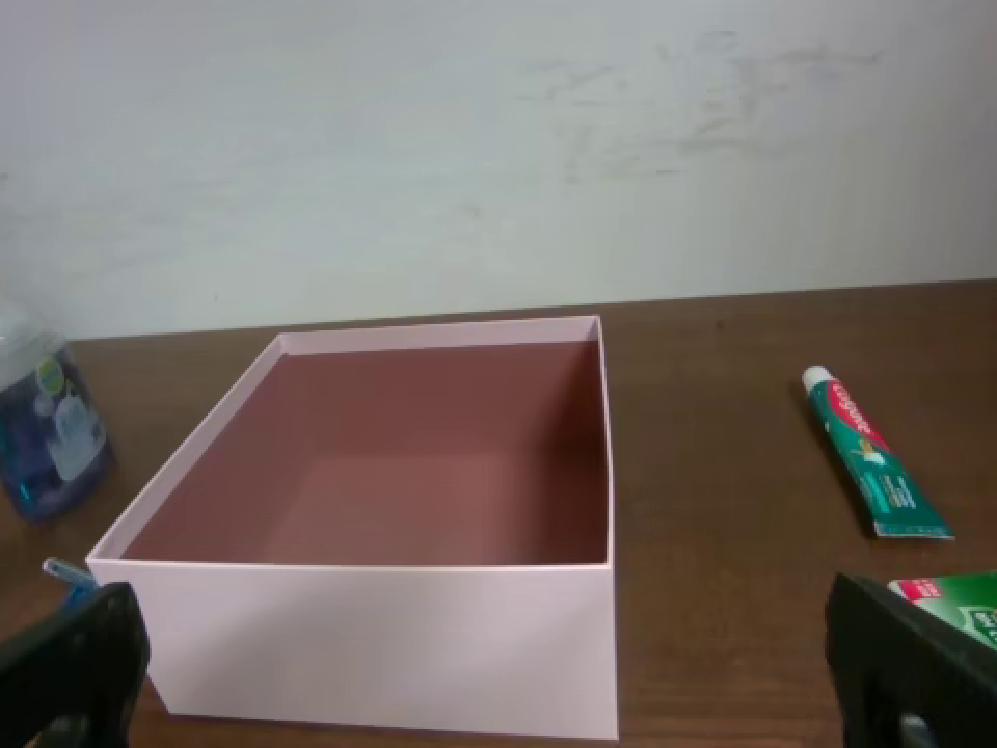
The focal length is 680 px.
(1) Figure out the distance from the fingertips to the green Dettol soap box at pixel 993,603. Roughly is fine.
Solution: My estimate: 26 cm.
